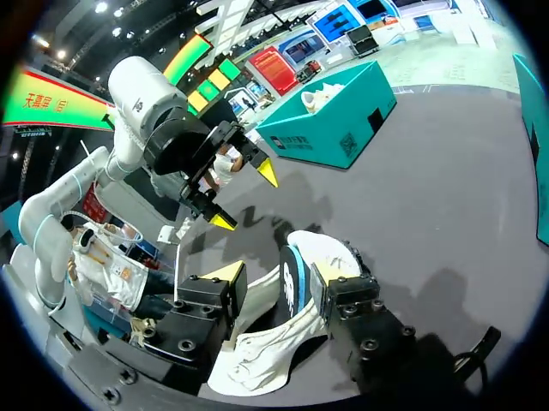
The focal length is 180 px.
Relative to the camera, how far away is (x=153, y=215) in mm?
4178

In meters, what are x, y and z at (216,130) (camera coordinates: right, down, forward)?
(-0.079, -0.085, 0.212)

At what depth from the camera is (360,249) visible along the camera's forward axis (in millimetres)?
232

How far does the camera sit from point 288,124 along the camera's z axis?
39.9 cm

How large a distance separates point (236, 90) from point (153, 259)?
671.6cm

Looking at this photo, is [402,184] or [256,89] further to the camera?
[256,89]

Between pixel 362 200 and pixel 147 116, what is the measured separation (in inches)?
14.17

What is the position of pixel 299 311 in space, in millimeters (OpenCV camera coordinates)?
(19, 101, 137)

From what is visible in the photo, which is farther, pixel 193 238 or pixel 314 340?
pixel 193 238

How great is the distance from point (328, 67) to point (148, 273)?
735.7cm

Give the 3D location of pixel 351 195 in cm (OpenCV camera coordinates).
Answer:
(13.2, -0.3, 31.3)

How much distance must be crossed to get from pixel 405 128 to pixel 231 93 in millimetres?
7537

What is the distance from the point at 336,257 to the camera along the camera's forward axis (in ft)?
0.49

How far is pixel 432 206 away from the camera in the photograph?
18.5 cm

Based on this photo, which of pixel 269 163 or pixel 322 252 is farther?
pixel 269 163

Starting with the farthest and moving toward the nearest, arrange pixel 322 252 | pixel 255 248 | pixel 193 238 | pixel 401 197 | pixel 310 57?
1. pixel 310 57
2. pixel 193 238
3. pixel 255 248
4. pixel 401 197
5. pixel 322 252

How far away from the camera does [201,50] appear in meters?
4.74

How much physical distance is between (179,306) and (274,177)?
0.19 metres

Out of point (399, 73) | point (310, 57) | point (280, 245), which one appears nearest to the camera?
point (280, 245)

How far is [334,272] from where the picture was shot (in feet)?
0.29

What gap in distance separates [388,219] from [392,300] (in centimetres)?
11.8

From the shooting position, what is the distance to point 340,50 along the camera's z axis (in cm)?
453.0

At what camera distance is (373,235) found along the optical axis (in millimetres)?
232
